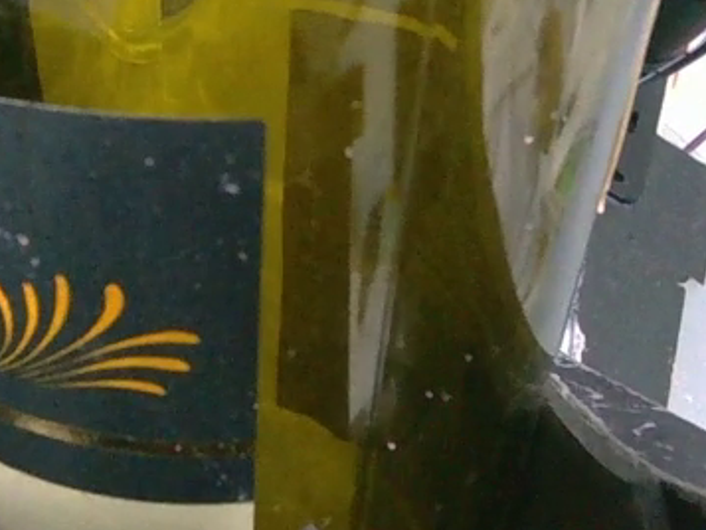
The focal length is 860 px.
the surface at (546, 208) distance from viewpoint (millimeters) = 72
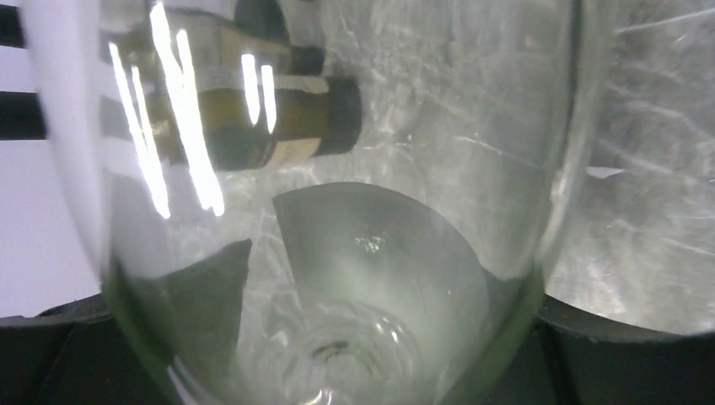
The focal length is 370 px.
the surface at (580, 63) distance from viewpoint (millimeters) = 221
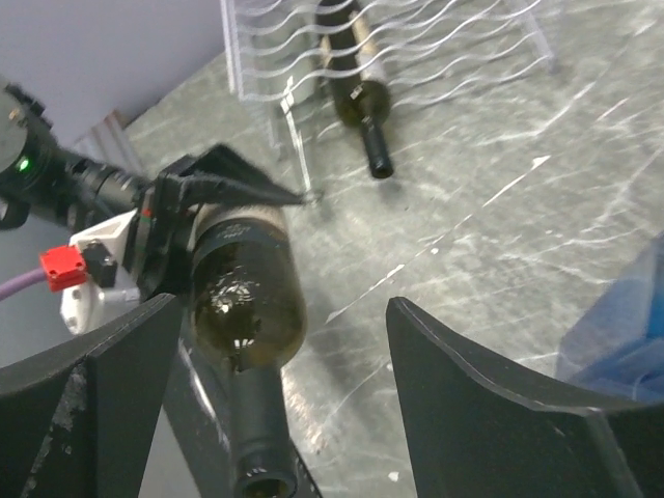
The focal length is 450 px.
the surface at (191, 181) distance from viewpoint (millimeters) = 278
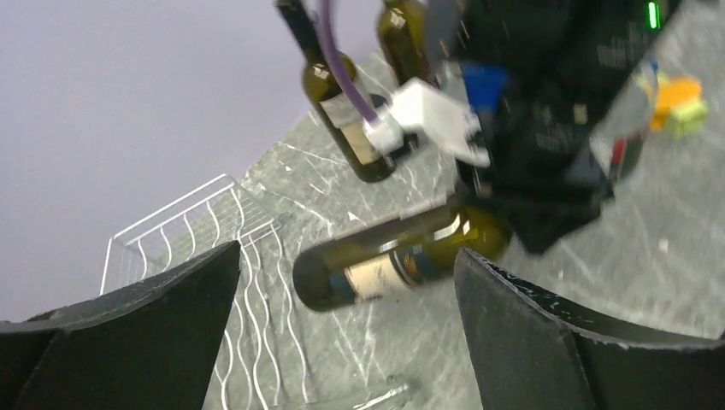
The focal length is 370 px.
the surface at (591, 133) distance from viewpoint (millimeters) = 219
